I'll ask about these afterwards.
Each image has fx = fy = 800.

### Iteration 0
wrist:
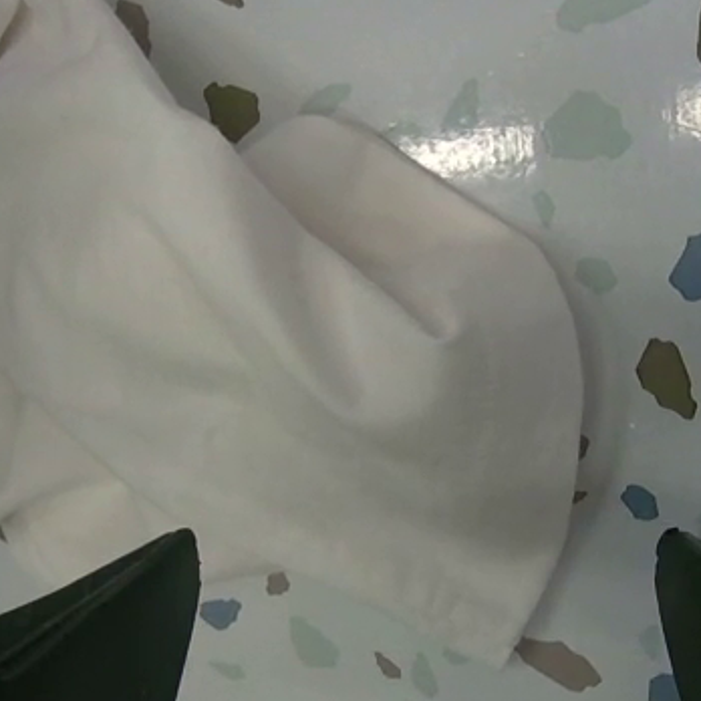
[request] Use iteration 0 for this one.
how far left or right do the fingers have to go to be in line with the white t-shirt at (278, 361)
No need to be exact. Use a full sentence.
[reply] Measured sideways from the fingers, the position of the white t-shirt at (278, 361) is 3 cm left.

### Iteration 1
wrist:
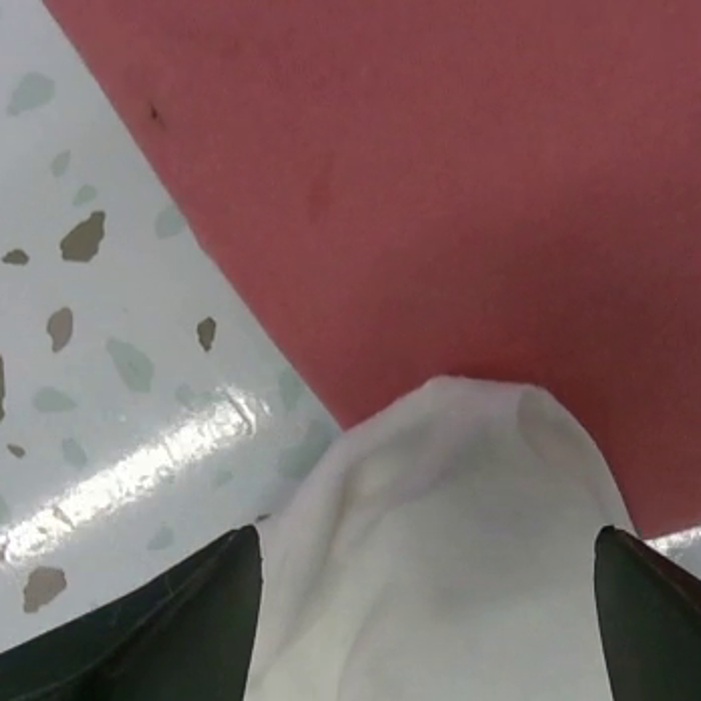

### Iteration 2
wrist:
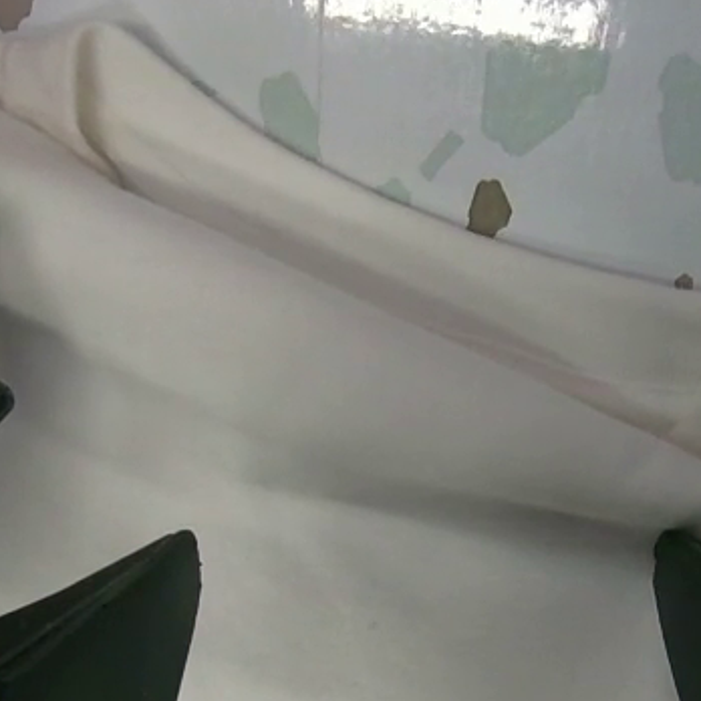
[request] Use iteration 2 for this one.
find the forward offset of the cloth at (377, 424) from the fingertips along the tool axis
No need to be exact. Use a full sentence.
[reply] In the gripper's forward direction, the gap from the tips to the cloth at (377, 424) measures 2 cm.
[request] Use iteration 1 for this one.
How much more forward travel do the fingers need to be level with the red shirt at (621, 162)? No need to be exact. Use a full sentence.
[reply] The axial distance from the jaws to the red shirt at (621, 162) is 5 cm.
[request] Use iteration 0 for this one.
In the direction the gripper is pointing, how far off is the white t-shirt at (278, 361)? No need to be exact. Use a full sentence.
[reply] The along-axis distance from the fingertips to the white t-shirt at (278, 361) works out to 5 cm.
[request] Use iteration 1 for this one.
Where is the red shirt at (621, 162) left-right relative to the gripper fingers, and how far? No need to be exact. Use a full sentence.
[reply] The left/right displacement of the red shirt at (621, 162) relative to the tool tip is 4 cm right.
